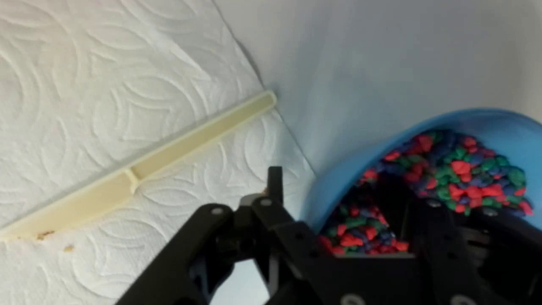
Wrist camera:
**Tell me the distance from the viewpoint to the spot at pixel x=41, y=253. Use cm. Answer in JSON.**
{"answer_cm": 15.3}

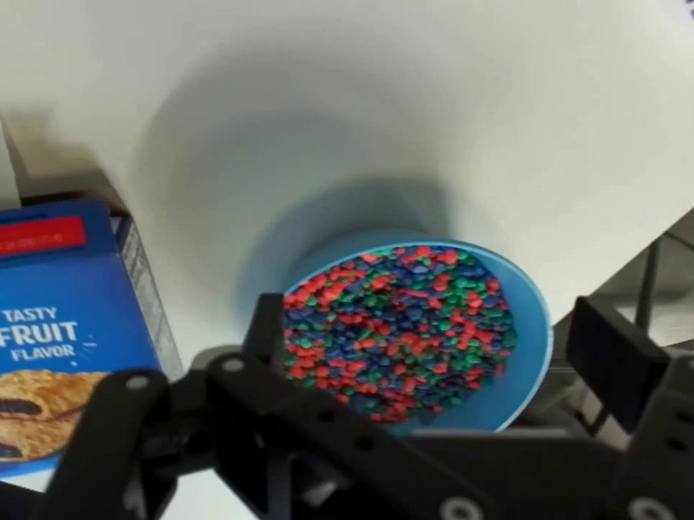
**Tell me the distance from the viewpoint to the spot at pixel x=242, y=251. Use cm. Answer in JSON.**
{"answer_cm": 30.6}

